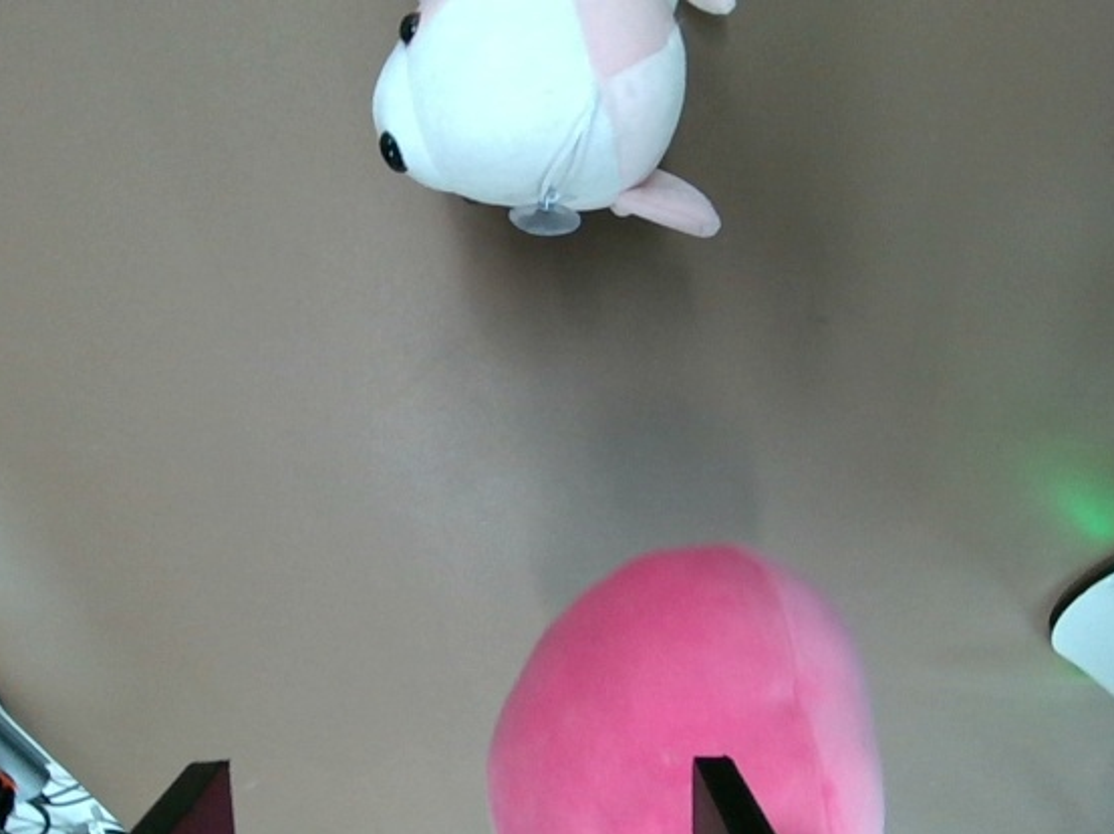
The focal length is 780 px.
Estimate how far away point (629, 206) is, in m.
0.295
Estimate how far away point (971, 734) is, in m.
0.821
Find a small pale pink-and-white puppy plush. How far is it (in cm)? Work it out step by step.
Location: (524, 105)
Opposite edges: (375, 118), (677, 118)
Span in the image = 677 − 375 = 302 px
Actual span ≈ 10.6 cm
Depth = focal length × actual span ÷ span in the image = 780 × 10.6 ÷ 302 = 27.4 cm
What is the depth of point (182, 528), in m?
0.537
